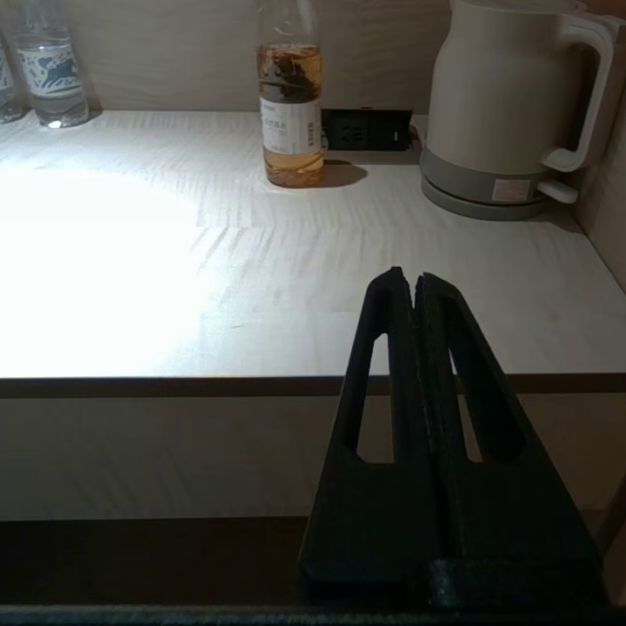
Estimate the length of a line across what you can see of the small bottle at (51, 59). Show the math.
Physical size ~ 6.3 cm
Edges: (21, 68), (73, 54)
Size in the image = sqrt((73 - 21)**2 + (68 - 54)**2) = 54 px
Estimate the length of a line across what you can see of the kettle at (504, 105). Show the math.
Physical size ~ 16.8 cm
Edges: (431, 94), (612, 122)
Size in the image = sqrt((612 - 431)**2 + (122 - 94)**2) = 183 px
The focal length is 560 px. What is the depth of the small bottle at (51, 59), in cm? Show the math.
Distance = focal length * physical size / size in the image = 560 * 6.3 / 54 = 65.3 cm
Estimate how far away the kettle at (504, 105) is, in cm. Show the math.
Distance = focal length * physical size / size in the image = 560 * 16.8 / 183 = 51.4 cm
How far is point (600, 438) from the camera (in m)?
0.45
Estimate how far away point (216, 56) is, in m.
0.73
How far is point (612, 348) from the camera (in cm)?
42.1
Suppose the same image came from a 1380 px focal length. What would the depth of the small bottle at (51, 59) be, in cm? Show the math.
Distance = focal length * physical size / size in the image = 1380 * 6.3 / 54 = 161.0 cm
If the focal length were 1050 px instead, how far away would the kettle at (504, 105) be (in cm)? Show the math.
Distance = focal length * physical size / size in the image = 1050 * 16.8 / 183 = 96.4 cm
